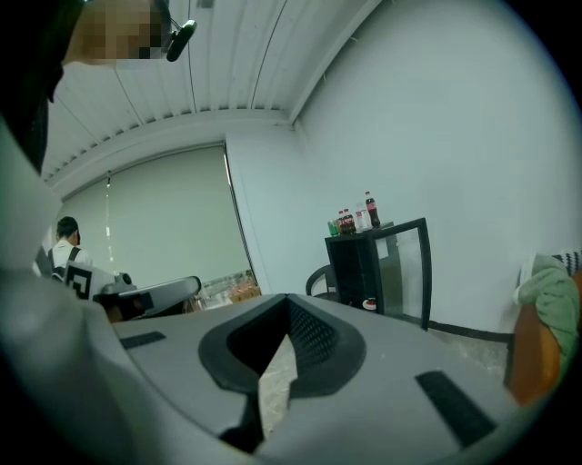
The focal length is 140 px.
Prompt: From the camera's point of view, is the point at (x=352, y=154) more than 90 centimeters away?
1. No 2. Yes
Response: 2. Yes

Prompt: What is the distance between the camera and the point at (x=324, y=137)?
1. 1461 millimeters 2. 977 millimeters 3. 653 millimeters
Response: 1. 1461 millimeters

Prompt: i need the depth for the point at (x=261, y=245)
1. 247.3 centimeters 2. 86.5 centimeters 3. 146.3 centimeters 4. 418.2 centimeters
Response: 3. 146.3 centimeters

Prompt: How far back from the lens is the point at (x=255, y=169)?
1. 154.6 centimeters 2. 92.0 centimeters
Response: 1. 154.6 centimeters

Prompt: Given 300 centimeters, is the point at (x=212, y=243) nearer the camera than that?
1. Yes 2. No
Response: 1. Yes

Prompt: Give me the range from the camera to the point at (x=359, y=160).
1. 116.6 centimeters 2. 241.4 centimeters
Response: 1. 116.6 centimeters

